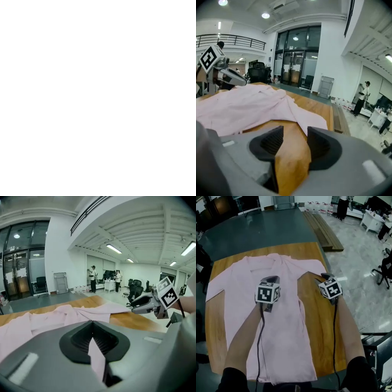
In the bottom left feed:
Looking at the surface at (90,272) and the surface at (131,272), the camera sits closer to the surface at (90,272).
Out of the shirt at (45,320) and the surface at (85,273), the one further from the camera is the surface at (85,273).
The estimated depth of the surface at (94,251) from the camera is 11.3 feet.
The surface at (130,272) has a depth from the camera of 17.5 feet.
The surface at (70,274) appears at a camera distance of 9.5 feet.
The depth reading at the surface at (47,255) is 6.0 feet.
